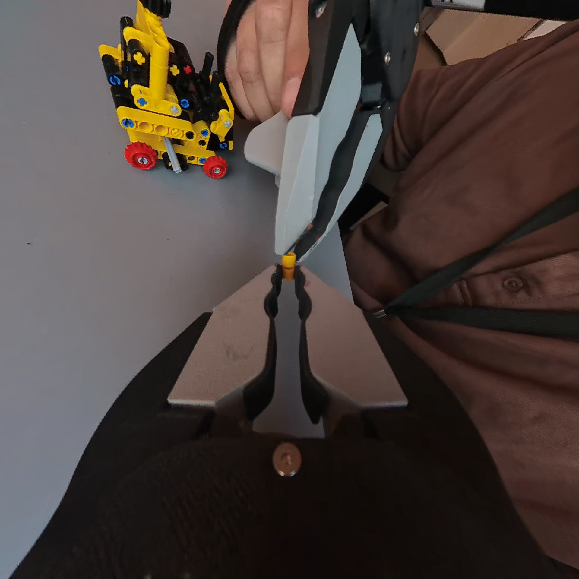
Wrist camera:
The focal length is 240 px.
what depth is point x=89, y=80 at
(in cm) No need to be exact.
16cm
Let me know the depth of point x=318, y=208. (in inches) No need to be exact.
6in
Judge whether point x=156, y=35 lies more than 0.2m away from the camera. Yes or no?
No
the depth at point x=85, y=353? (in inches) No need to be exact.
5in
